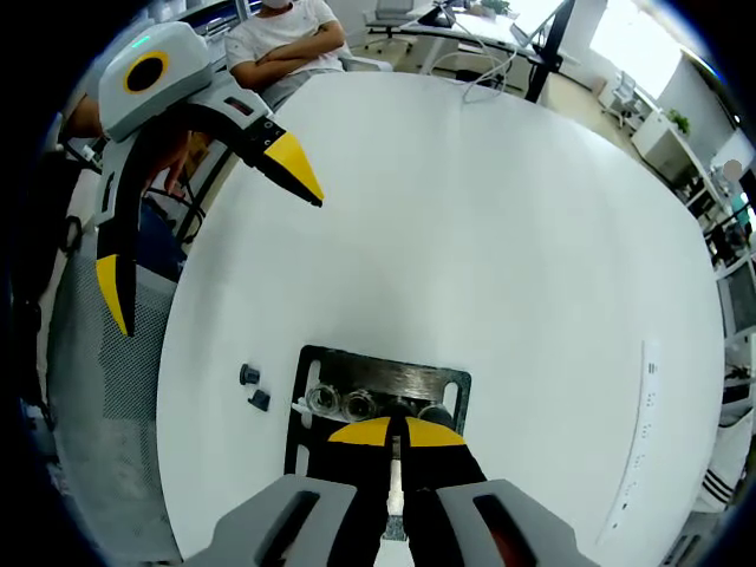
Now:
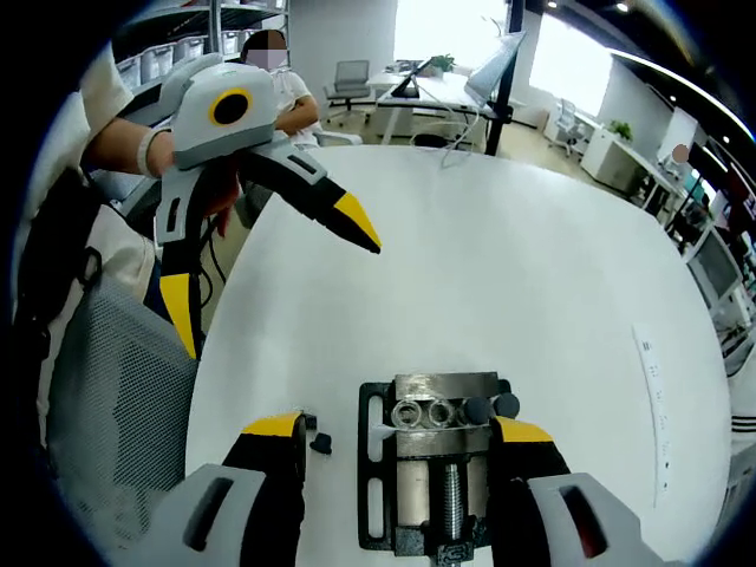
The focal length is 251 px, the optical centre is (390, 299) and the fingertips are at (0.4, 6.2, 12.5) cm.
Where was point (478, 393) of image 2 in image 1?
[419, 391]
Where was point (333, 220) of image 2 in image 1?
[269, 167]
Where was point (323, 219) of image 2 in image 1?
[261, 165]
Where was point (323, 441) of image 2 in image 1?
[261, 400]
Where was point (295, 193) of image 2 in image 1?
[233, 137]
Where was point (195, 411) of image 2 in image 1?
[166, 354]
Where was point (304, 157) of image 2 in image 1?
[243, 97]
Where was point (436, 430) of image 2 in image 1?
[349, 422]
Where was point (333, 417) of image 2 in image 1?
[276, 374]
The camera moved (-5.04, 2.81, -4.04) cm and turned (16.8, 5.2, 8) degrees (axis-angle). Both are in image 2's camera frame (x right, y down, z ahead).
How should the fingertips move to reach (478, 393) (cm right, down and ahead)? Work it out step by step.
Same point in image 1: (419, 391)
Lens distortion: small
Corrected for the turn = (419, 391) rotated by (-16.8, -5.2, -8) degrees = (419, 481)
Disparity in y = 481 - 393 = 88 px
Pixels from centre = 481 - 299 = 182 px
Depth = (focal length * move down - pixels from centre * move ahead) / disparity = (251 * 2.81 - 182 * (-4.04)) / 88 = (705.31 - (-735.28)) / 88 = 1440.59 / 88 = 16.4 cm
Right of the camera: about 6.4 cm
Down from the camera: about 6.9 cm
Offset = (right, down, depth) - fingertips = (6.4, 6.9, 16.4) - (0.4, 6.2, 12.5) = (6.0, 0.7, 3.9) cm
Would the fingertips close on that exact spot? no
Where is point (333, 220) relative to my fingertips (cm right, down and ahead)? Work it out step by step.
Same point in image 1: (269, 167)
Lens distortion: too large to triangulate
Estimated depth: about 16.6 cm
Right of the camera: about -3.9 cm
Down from the camera: about -5.5 cm
Offset = (right, down, depth) - fingertips = (-3.9, -5.5, 16.6) - (0.4, 6.2, 12.5) = (-4.3, -11.7, 4.1) cm
Would the fingertips close on that exact spot? no
